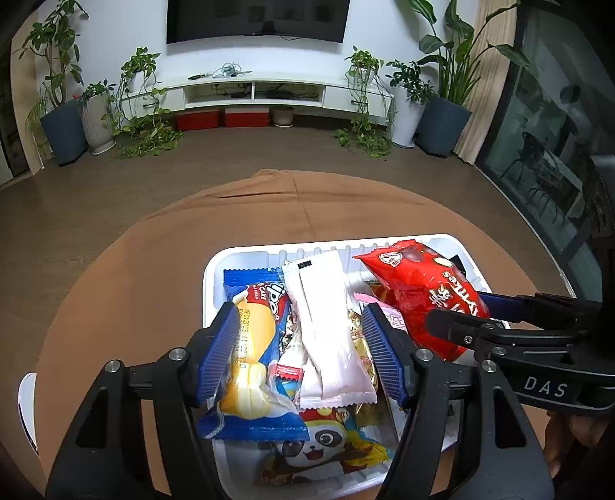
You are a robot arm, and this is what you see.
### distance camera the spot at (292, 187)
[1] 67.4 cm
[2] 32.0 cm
[2]

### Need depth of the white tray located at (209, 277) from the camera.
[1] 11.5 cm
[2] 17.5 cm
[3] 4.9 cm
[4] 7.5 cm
[2]

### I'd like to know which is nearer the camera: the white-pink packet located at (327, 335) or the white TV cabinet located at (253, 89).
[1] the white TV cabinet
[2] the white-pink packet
[2]

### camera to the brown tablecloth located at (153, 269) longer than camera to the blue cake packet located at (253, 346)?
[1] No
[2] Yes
[2]

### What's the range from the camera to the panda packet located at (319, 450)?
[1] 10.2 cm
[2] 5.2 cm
[1]

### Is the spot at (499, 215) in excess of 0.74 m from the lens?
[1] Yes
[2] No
[1]

